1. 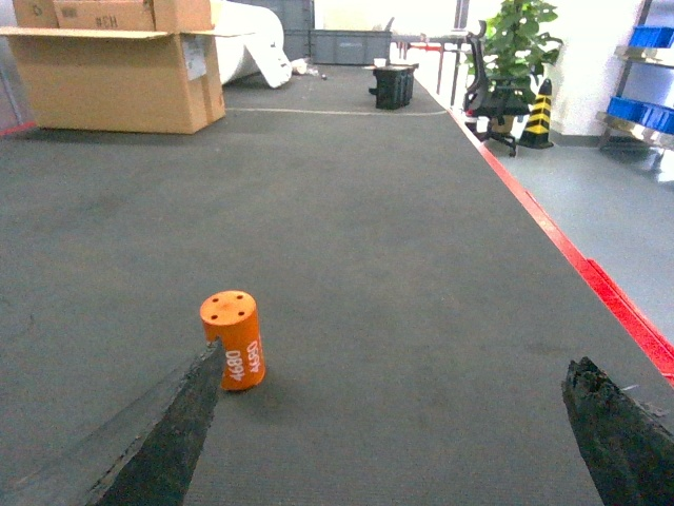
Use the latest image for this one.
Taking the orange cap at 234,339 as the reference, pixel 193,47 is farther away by 31in.
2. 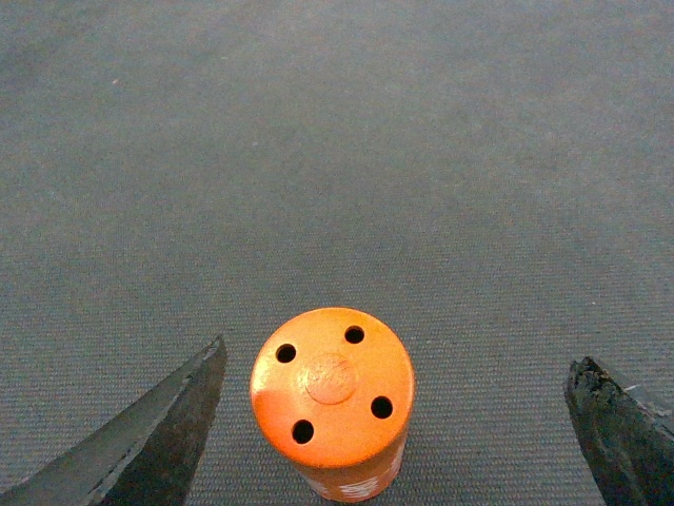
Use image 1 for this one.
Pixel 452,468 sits 12in from the camera.
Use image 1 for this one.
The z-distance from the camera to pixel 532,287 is 21in.
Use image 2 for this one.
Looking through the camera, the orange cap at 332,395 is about 4in away.
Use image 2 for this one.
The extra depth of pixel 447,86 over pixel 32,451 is 7in.
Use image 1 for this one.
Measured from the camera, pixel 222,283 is 21in away.
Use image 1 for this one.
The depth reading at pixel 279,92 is 73in.
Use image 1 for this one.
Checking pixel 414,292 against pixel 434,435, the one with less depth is pixel 434,435.
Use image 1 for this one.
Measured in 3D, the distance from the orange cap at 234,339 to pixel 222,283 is 8in.
